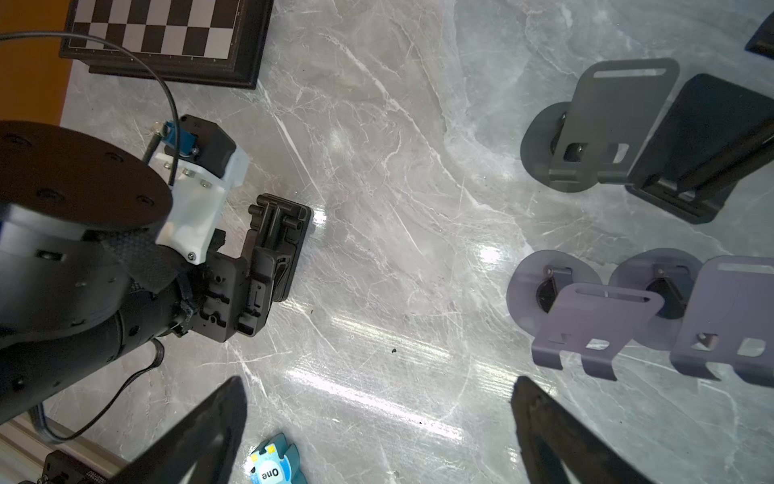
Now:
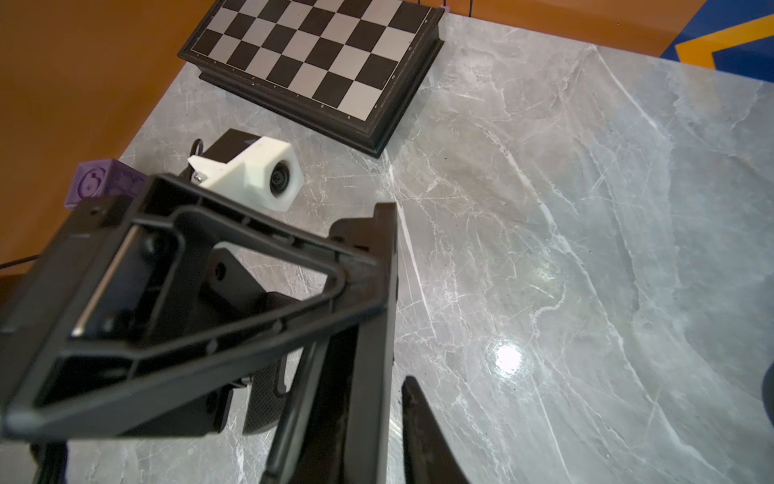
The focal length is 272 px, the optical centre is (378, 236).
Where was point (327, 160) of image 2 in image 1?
[217, 104]
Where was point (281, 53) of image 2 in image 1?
[145, 24]
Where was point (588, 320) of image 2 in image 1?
[418, 151]
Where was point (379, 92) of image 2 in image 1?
[231, 31]
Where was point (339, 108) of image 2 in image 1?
[205, 55]
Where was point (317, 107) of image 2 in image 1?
[188, 60]
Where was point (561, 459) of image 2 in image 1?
[415, 244]
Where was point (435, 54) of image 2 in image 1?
out of view
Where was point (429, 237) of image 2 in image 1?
[305, 135]
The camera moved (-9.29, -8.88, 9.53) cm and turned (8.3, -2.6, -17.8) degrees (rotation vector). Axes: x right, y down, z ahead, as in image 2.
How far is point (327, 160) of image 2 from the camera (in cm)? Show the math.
Match in image 1: (217, 104)
Lens distortion: small, but non-square pixels can throw off triangulation
Depth by eye ≈ 31.5 cm
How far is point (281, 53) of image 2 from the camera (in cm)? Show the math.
Match in image 1: (145, 24)
Lens distortion: small, but non-square pixels can throw off triangulation
Depth by eye ≈ 32.3 cm
